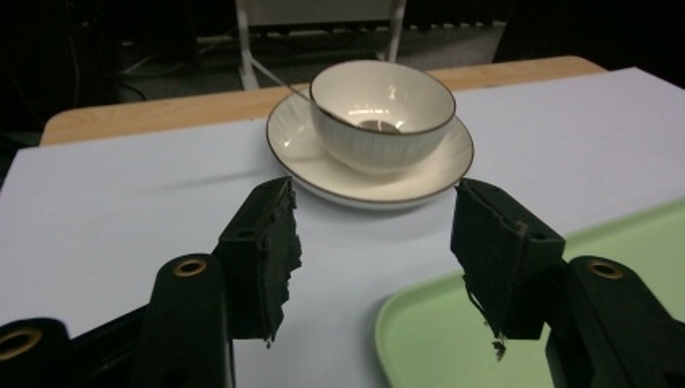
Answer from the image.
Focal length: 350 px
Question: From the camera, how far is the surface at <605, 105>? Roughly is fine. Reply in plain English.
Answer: The range from the camera to the surface at <605, 105> is 0.45 metres.

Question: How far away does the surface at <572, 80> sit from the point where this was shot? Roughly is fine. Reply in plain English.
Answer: As far as I can tell, the surface at <572, 80> is 0.50 metres from the camera.

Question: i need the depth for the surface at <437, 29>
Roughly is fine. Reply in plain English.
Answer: From the viewpoint of this photo, the surface at <437, 29> is 2.38 metres away.

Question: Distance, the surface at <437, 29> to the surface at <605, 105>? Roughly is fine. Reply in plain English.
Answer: distance from the surface at <437, 29> to the surface at <605, 105> is roughly 2.19 metres

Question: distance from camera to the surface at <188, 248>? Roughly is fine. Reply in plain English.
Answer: The distance from the camera to the surface at <188, 248> is 0.25 metres.

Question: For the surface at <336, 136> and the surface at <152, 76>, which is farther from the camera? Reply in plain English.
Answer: Checking the surface at <336, 136> against the surface at <152, 76>, the farther from the camera turns out to be the surface at <152, 76>.

